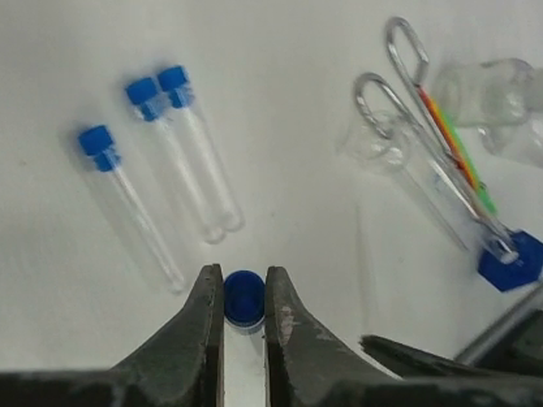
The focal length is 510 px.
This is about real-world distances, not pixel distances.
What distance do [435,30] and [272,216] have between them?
0.659ft

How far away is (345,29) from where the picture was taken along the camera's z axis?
1.004 ft

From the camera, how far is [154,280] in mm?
230

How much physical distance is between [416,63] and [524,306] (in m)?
0.288

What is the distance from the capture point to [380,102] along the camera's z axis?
13.09 inches

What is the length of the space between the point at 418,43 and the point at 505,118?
79 mm

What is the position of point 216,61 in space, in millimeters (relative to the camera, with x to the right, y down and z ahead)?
(-27, -68, 246)

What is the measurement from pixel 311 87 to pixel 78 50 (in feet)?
0.440

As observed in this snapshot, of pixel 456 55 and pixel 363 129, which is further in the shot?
pixel 456 55

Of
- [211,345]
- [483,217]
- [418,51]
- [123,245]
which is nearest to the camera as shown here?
[211,345]

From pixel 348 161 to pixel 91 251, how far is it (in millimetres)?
168

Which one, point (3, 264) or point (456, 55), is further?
point (456, 55)

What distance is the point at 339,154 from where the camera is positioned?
30.9 cm

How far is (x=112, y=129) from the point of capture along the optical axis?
21.2cm

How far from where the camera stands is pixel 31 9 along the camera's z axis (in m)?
0.188

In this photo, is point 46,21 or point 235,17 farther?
point 235,17

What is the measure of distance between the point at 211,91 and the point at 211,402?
0.630ft

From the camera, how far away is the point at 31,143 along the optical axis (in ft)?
0.627

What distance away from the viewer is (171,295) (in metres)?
0.236

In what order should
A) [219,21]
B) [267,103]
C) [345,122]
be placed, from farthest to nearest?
[345,122], [267,103], [219,21]

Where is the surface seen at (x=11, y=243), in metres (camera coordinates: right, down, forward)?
(-0.099, 0.015, 0.188)

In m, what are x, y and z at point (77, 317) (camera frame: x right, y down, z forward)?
(-0.081, 0.048, 0.207)

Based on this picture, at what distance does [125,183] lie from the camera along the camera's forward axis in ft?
0.714
